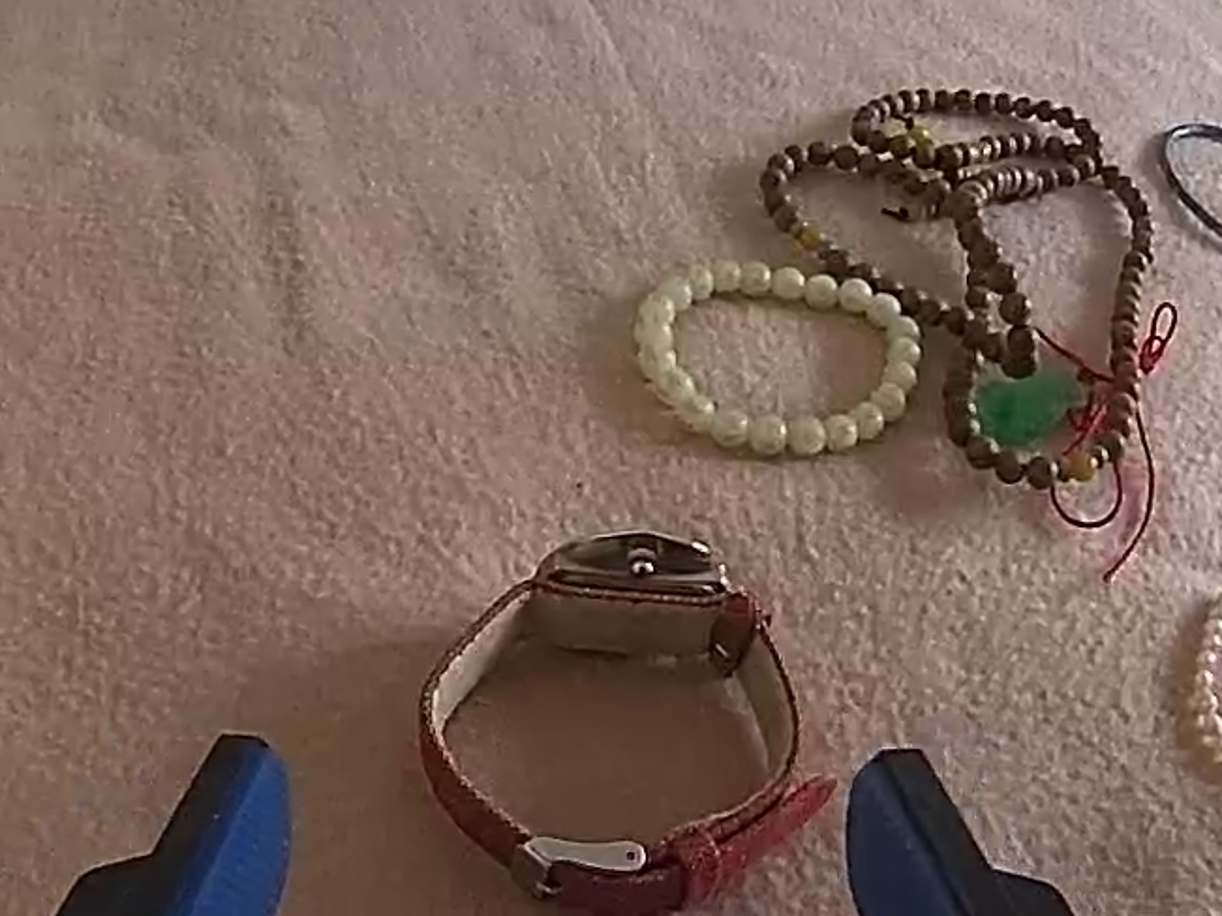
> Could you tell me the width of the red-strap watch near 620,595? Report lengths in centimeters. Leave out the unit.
5.7
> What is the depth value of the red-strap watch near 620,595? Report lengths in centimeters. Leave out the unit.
18.3
